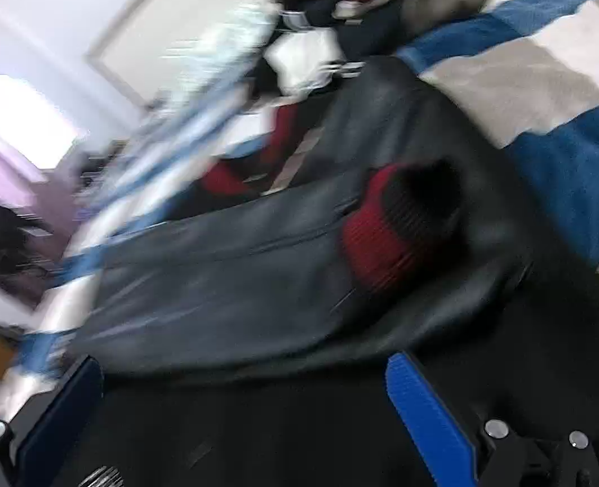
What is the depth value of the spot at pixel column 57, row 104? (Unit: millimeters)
Roughly 1760 mm
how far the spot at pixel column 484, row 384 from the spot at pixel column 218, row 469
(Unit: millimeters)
Roughly 180 mm
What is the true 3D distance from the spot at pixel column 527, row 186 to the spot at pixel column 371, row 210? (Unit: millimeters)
Roughly 107 mm
